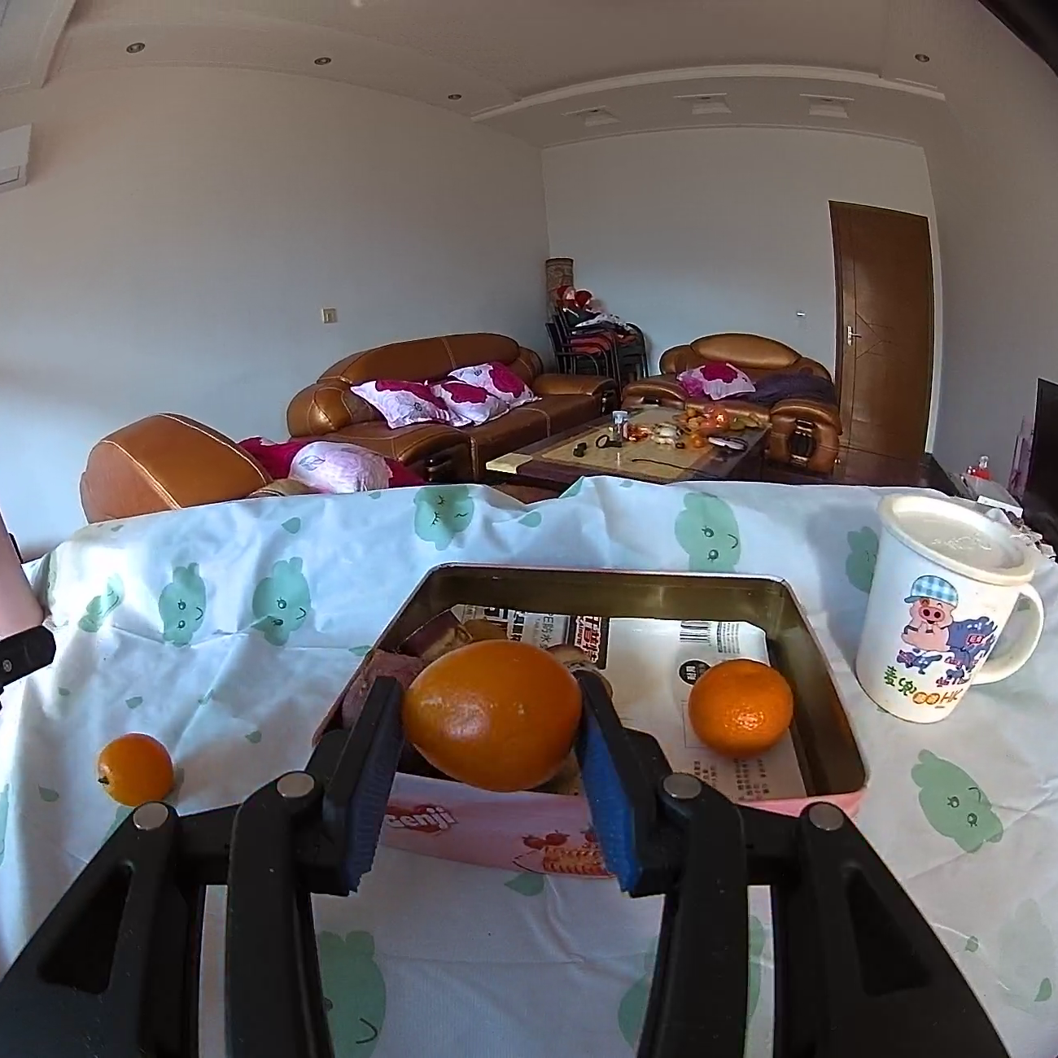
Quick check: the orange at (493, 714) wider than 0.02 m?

yes

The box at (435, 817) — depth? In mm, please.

153 mm

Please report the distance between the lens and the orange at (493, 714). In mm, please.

99 mm

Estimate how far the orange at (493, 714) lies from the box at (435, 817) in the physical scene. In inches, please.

3.2 in

